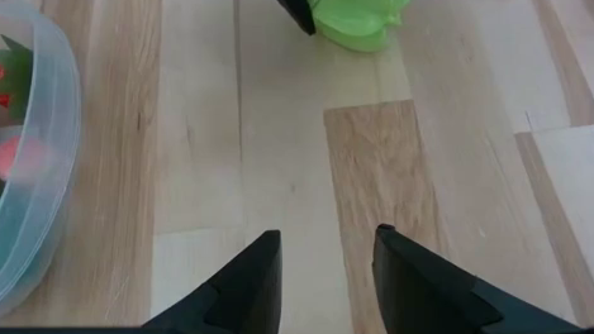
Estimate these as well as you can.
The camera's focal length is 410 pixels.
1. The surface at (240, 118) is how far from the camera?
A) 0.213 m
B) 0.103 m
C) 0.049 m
A
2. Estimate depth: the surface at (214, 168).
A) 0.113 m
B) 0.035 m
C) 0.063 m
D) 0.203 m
D
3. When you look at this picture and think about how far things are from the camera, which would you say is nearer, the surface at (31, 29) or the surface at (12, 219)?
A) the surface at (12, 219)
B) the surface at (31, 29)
A
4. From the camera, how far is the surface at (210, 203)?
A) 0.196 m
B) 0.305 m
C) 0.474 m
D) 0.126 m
A
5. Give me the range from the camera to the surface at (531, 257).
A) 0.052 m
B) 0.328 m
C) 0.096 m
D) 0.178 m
D
